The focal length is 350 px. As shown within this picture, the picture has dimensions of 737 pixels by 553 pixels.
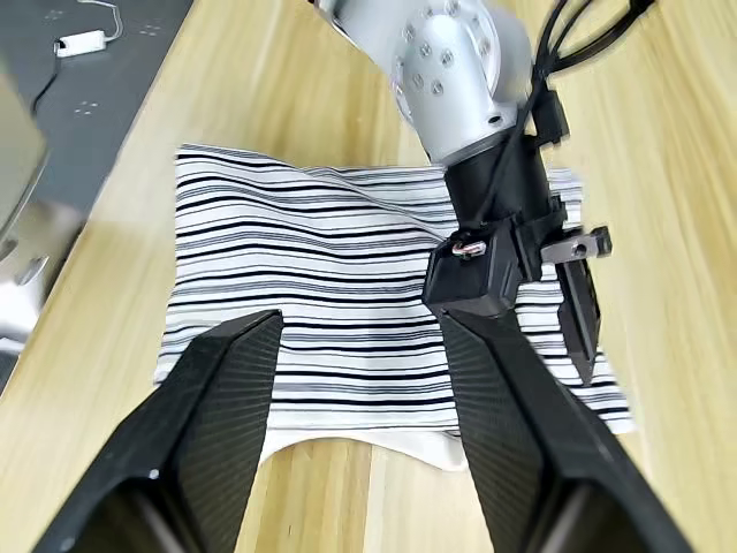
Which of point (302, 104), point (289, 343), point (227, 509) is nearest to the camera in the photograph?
point (227, 509)

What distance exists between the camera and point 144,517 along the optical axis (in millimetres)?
52

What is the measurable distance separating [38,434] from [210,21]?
0.43 meters

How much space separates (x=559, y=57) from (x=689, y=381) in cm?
23.1

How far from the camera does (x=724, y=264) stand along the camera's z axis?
28.0 centimetres

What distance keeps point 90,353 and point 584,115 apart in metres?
0.47

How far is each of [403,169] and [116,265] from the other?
9.53 inches

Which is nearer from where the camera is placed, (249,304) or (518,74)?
(518,74)

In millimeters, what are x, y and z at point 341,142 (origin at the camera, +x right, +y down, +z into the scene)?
(-24, -142, 324)

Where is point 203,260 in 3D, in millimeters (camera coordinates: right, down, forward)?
(-123, -26, 262)

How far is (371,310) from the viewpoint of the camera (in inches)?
9.73

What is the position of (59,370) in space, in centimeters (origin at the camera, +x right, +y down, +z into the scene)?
(-21.1, 5.1, 23.9)

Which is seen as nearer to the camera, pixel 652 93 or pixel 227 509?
pixel 227 509

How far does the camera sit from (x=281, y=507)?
8.16 inches

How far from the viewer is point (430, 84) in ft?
0.58

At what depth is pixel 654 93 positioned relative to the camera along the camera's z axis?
35.3 cm

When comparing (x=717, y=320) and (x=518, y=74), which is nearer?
(x=518, y=74)

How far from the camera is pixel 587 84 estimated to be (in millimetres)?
357

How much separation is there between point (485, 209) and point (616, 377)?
0.16 m

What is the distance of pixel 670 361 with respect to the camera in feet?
0.81

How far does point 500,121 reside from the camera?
171 millimetres

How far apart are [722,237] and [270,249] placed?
372 millimetres

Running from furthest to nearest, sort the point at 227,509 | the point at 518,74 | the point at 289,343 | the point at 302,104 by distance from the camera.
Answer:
the point at 302,104 → the point at 289,343 → the point at 518,74 → the point at 227,509
